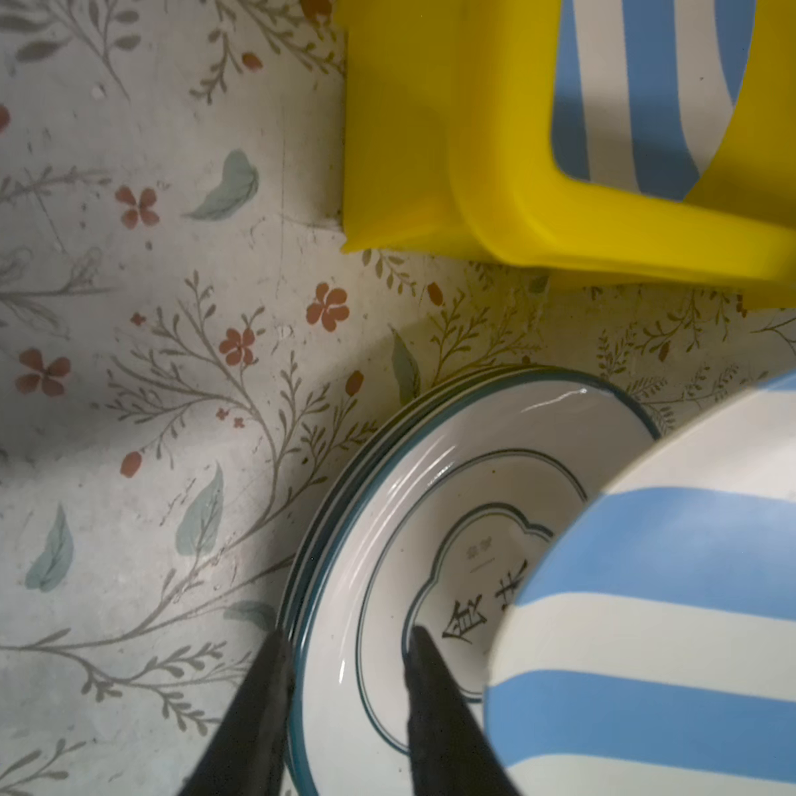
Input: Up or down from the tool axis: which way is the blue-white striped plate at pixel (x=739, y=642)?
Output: down
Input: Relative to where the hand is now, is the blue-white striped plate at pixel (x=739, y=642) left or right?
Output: right
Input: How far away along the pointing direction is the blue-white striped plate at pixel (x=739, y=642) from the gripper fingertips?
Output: about 2.4 cm
